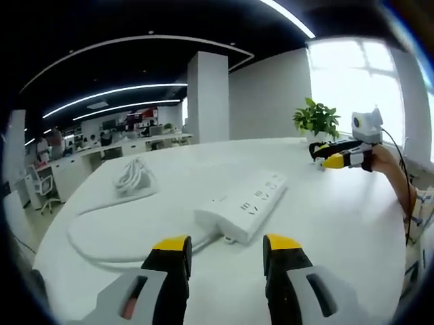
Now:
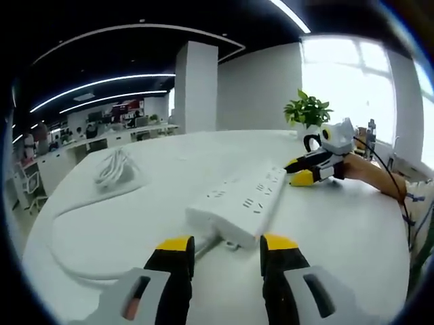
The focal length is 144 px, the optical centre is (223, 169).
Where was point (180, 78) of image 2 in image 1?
[192, 87]
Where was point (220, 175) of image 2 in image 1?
[227, 183]
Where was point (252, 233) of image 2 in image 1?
[246, 230]
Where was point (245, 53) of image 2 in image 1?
[254, 61]
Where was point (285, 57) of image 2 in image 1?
[293, 64]
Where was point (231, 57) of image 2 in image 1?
[241, 65]
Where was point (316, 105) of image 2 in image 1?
[324, 112]
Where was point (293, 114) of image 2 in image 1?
[301, 122]
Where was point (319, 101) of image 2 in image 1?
[327, 108]
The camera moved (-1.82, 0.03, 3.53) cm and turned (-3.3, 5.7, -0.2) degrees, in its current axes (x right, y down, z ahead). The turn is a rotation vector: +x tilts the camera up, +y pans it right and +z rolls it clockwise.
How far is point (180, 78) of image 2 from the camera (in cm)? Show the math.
Match in image 1: (192, 87)
Lens distortion: too large to triangulate
Depth ≈ 234.3 cm
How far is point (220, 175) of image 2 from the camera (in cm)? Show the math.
Match in image 1: (227, 183)
Lens distortion: small
Without the rotation = (227, 183) rotated by (3.3, -5.7, 0.2) degrees = (213, 175)
Parallax in x = 213 − 220 = -7 px, too small to triangulate
Depth ≈ 30.6 cm
